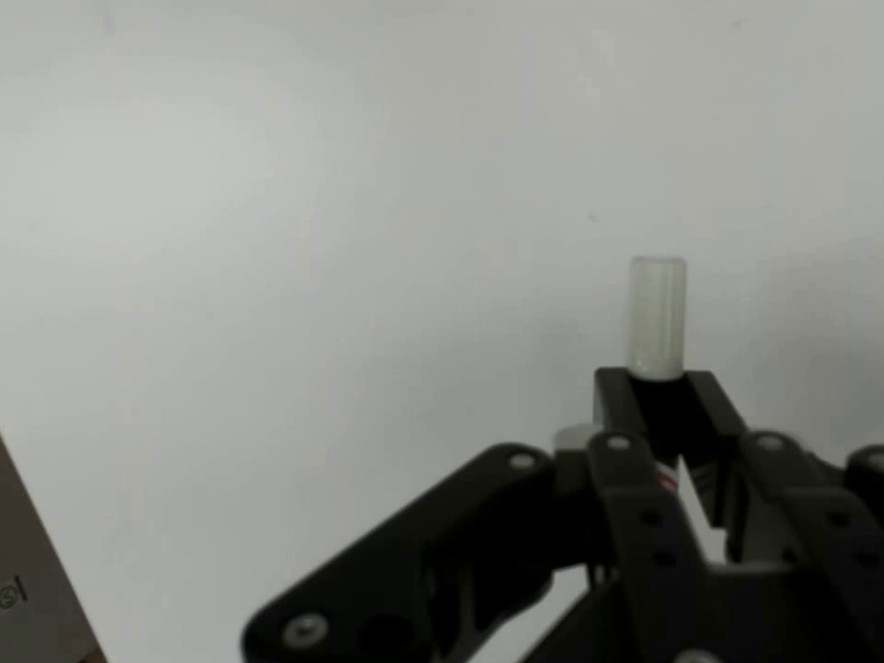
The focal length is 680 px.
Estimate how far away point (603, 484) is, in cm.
11.3
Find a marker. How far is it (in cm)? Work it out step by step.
Pixel: (656, 318)
Edges: (628, 318), (686, 319)
Apparent size = √((686 − 628)² + (319 − 318)²) = 58 px
True size ≈ 1.5 cm
Distance from the camera = focal length × true size ÷ apparent size = 680 × 1.5 ÷ 58 = 17.6 cm
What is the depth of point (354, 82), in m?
0.26
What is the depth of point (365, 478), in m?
0.29
